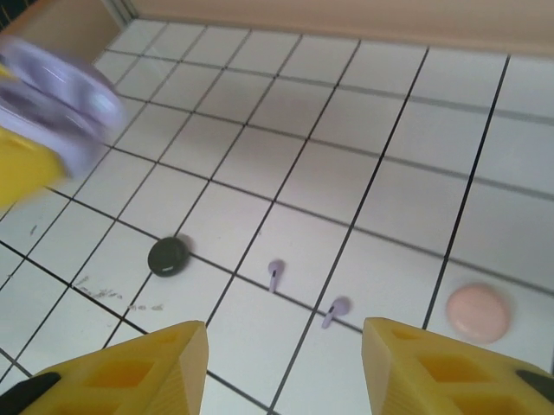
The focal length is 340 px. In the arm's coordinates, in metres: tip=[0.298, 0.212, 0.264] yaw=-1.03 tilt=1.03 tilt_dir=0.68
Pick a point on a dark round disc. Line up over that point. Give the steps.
Dark round disc: at (168, 257)
Spot straight below the gripper: (347, 394)
Offset right in the picture ≈ -0.188 m
Offset up in the picture ≈ 0.145 m
Picture right, in the arm's axes = (cos(yaw), sin(yaw)) = (cos(-1.03), sin(-1.03)) = (0.515, -0.857)
Picture up, in the arm's axes = (-sin(yaw), cos(yaw)) = (0.857, 0.515)
Move = offset right × picture right + offset up × picture up = -0.188 × (0.515, -0.857) + 0.145 × (0.857, 0.515) = (0.027, 0.236) m
Goal = tip + move = (0.298, 0.212) + (0.027, 0.236) = (0.325, 0.448) m
Distance to move = √(0.027² + 0.236²) = 0.238 m
Lined up before moving (within 0.02 m)? 0.238 ≥ 0.02, so no
